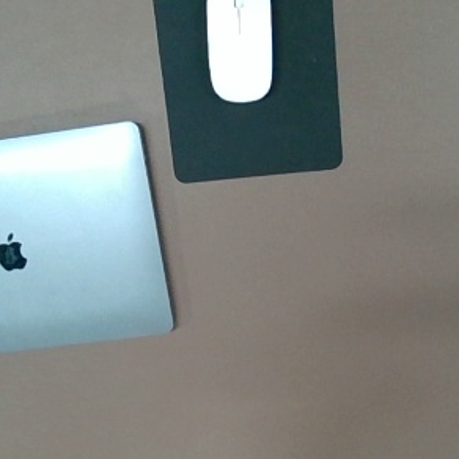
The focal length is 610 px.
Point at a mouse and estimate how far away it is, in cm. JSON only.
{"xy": [238, 35], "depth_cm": 54.8}
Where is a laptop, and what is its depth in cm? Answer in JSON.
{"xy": [8, 241], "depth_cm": 60.8}
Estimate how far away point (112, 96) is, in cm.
58.0
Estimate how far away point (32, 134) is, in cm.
58.9
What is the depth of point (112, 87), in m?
0.58
